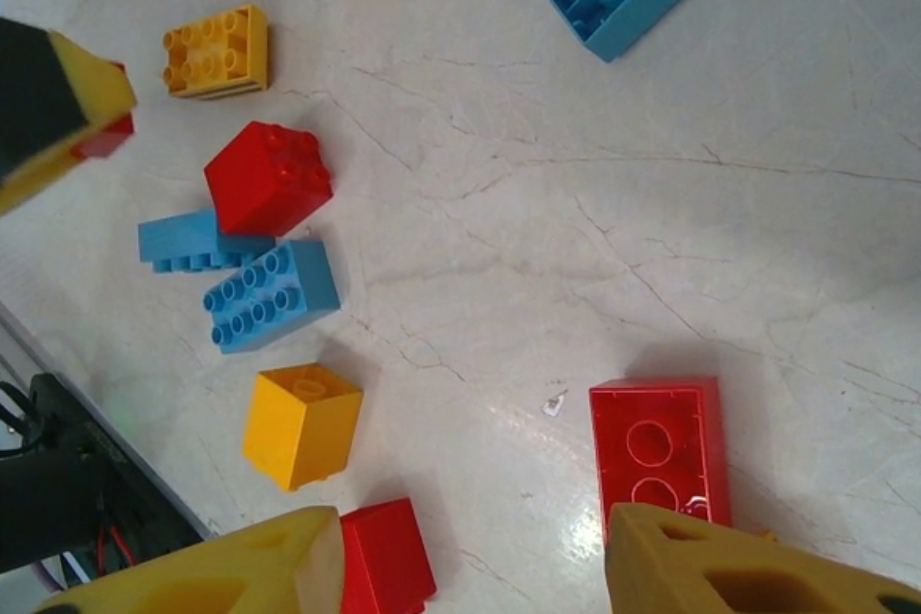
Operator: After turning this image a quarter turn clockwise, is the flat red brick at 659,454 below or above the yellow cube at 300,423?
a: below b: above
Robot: a: below
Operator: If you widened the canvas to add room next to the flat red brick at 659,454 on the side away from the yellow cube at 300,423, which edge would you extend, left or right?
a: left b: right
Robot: b: right
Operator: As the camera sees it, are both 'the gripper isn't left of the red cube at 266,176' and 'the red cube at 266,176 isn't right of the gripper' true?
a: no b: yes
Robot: b: yes
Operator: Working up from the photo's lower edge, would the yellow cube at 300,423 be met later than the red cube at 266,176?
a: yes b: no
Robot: b: no
